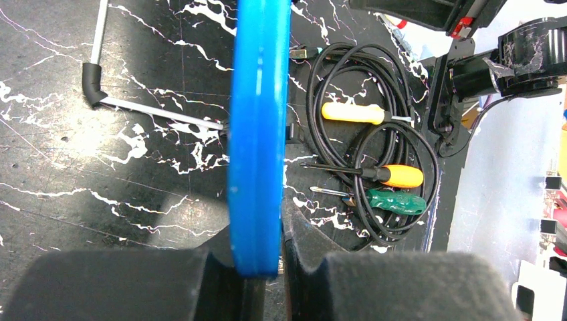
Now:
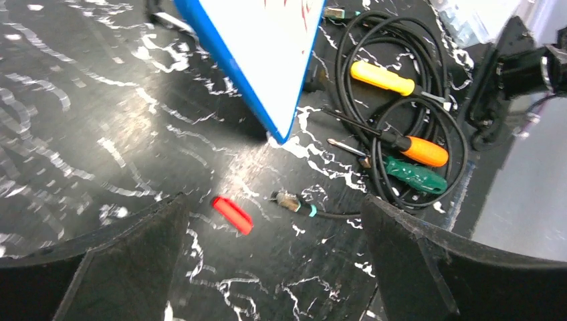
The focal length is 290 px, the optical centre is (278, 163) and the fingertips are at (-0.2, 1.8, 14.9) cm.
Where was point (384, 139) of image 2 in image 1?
[365, 176]
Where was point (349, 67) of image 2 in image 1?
[319, 107]
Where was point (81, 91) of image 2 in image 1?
[16, 217]
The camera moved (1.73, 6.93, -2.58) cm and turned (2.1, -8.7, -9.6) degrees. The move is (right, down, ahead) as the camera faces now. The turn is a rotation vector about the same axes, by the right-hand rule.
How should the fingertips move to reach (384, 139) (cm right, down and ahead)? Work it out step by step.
In image 1: (365, 176)
Lens distortion: small
With the camera's turn undone = (365, 176) rotated by (-2.1, 8.7, 9.6) degrees = (411, 207)
Parallax in y = 207 - 139 = 68 px
Pixels from centre = 207 - 163 = 44 px
Depth = (focal length * move down - pixels from centre * move ahead) / parallax = (290 * 6.93 - 44 * (-2.58)) / 68 = (2009.7 - (-113.52)) / 68 = 2123.22 / 68 = 31.2 cm
Right of the camera = (x - centre x) * depth / focal length = (384 - 278) * 31.2 / 290 = 11.4 cm
Down from the camera = (y - centre y) * depth / focal length = (139 - 163) * 31.2 / 290 = -2.6 cm
From the fingertips = (right, down, depth) - fingertips = (11.4, -2.6, 31.2) - (-0.2, 1.8, 14.9) = (11.6, -4.4, 16.3) cm
Between the fingers? no
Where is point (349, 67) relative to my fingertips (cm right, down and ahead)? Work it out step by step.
In image 1: (319, 107)
Lens distortion: small
With the camera's turn undone = (319, 107) rotated by (-2.1, 8.7, 9.6) degrees = (373, 128)
Parallax in y = 128 - 67 = 61 px
Pixels from centre = 128 - 163 = -35 px
Depth = (focal length * move down - pixels from centre * move ahead) / parallax = (290 * 6.93 - (-35) * (-2.58)) / 61 = (2009.7 - 90.3) / 61 = 1919.4 / 61 = 31.5 cm
Right of the camera = (x - centre x) * depth / focal length = (349 - 278) * 31.5 / 290 = 7.7 cm
Down from the camera = (y - centre y) * depth / focal length = (67 - 163) * 31.5 / 290 = -10.4 cm
From the fingertips = (right, down, depth) - fingertips = (7.7, -10.4, 31.5) - (-0.2, 1.8, 14.9) = (7.9, -12.2, 16.6) cm
Between the fingers? no
